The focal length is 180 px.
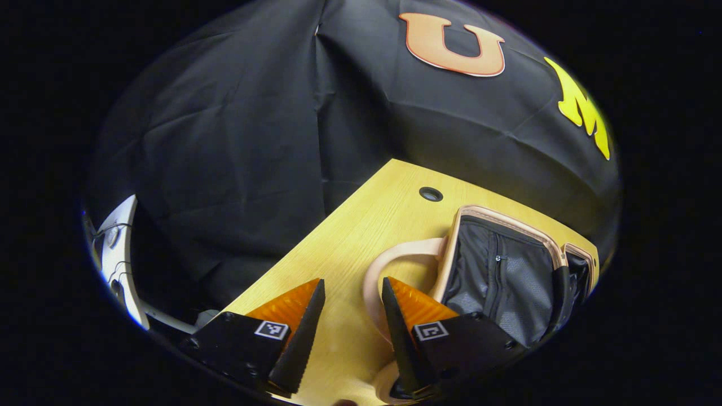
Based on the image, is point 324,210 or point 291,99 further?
point 324,210

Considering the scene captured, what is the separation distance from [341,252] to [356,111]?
39.6 cm

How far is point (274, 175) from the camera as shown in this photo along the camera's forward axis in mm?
402

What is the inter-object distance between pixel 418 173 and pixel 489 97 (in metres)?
0.289

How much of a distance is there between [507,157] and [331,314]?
48.8 cm

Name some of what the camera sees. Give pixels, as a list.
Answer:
- white stand [118,254]

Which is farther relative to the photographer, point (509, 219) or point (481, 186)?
point (481, 186)

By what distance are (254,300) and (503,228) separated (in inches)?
12.87

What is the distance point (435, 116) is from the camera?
342 mm

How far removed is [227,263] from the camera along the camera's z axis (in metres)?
0.381

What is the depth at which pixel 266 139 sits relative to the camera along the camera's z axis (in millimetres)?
338

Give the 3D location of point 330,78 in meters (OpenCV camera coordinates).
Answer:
(-0.074, -0.365, 0.340)

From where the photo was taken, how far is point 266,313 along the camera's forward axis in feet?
0.248

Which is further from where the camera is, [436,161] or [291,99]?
[436,161]

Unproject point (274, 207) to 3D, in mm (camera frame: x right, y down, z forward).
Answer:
(-232, 7, 450)

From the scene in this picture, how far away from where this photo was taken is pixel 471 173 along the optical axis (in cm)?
38.6

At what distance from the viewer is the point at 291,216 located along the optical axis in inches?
19.65

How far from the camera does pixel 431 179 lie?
0.390 meters
